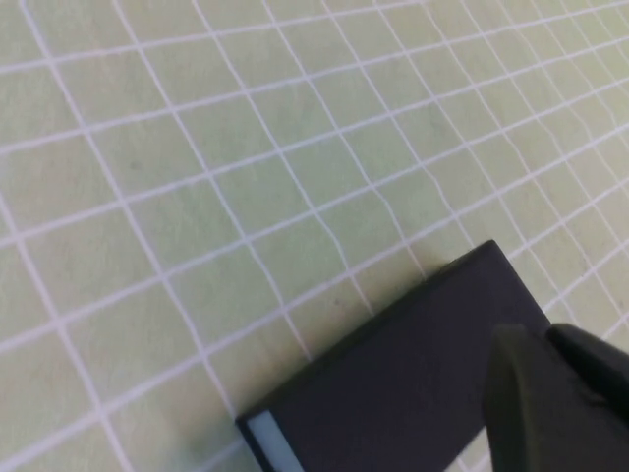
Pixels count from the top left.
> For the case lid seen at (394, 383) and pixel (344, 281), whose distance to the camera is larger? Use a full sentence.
Checking the case lid seen at (394, 383) against pixel (344, 281), the farther from the camera turns out to be pixel (344, 281).
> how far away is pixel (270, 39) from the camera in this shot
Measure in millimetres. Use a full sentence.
Pixel (270, 39) is at a depth of 365 millimeters.
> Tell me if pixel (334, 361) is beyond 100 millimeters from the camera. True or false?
True.
